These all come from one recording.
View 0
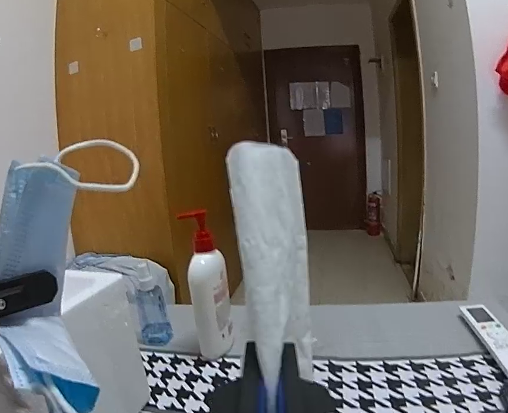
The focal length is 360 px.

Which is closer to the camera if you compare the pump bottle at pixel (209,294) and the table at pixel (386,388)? table
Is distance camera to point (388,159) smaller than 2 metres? Nope
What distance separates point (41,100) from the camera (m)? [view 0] 1.47
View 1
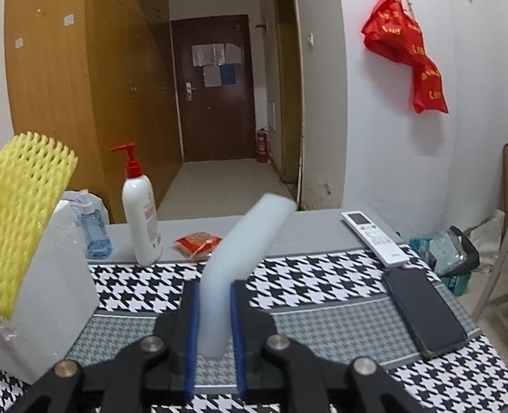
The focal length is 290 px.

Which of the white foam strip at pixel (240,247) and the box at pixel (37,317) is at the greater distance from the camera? box
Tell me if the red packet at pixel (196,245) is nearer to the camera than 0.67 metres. Yep
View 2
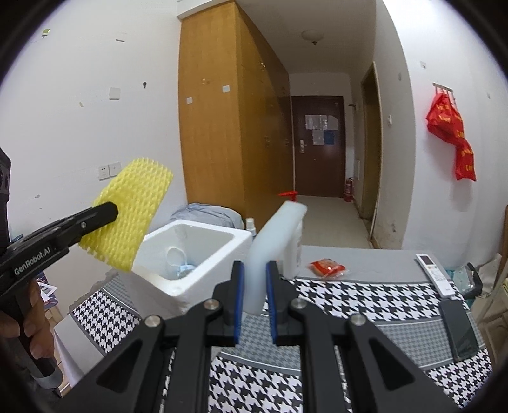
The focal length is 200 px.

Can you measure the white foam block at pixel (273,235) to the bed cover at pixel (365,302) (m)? 0.33
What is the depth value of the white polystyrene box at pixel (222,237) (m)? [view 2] 0.33
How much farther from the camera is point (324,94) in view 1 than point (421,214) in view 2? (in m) 0.57
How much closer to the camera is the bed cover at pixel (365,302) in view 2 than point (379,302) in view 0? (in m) 1.84
